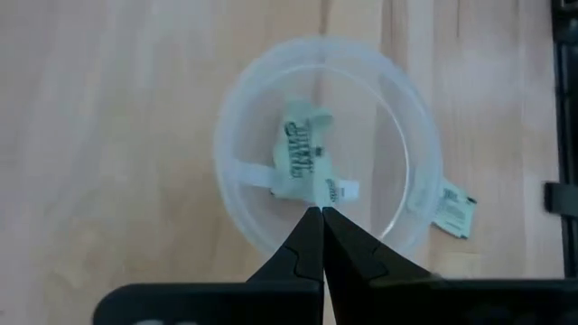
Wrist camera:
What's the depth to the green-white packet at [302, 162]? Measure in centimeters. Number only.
16.1

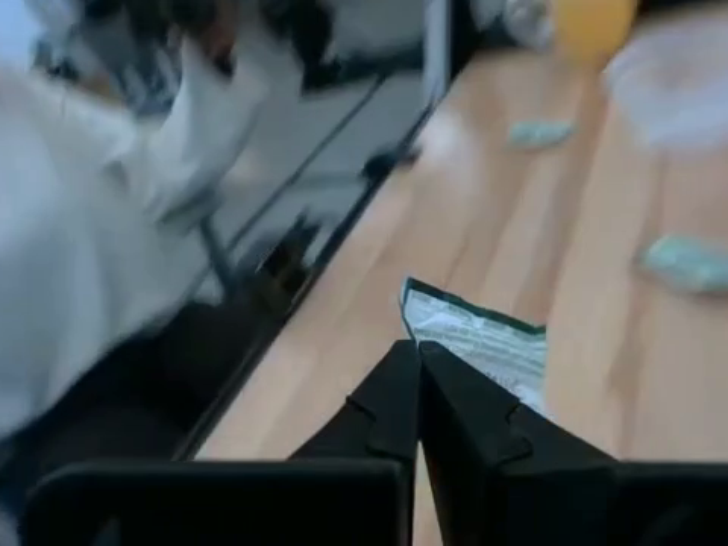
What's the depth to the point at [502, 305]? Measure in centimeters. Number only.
29.4

